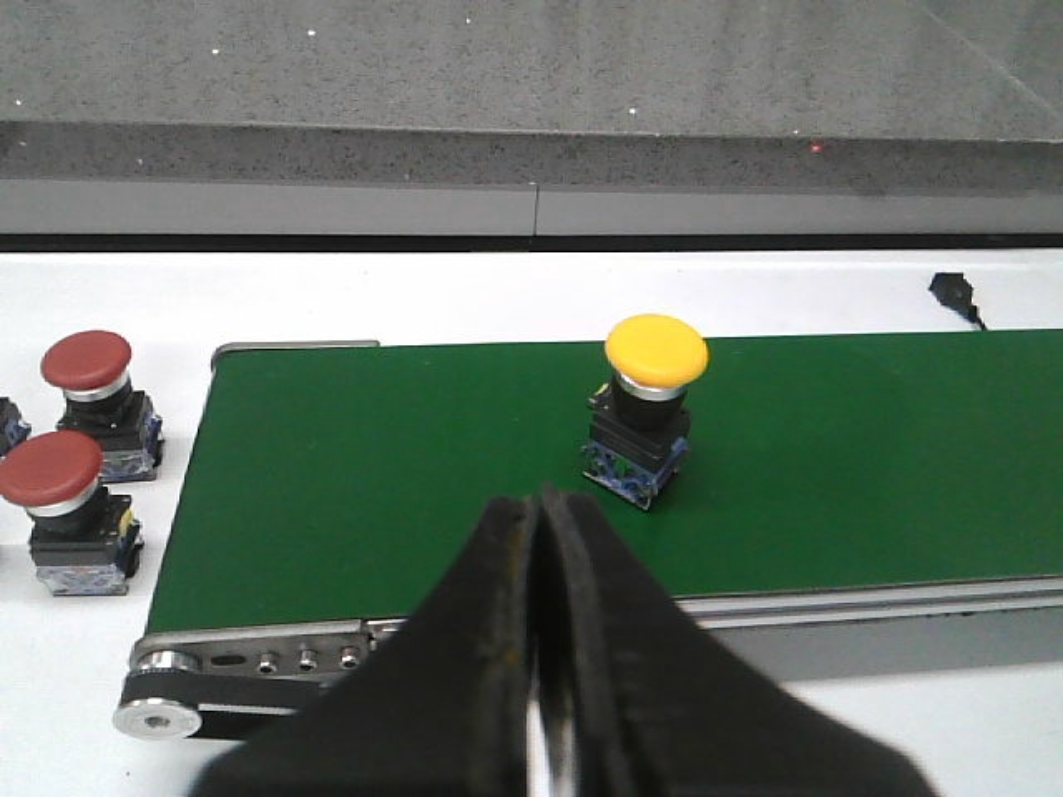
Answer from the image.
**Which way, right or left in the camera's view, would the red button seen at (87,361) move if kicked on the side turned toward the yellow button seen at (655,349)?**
left

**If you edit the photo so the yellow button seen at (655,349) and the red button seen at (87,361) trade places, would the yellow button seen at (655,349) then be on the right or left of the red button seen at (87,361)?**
left

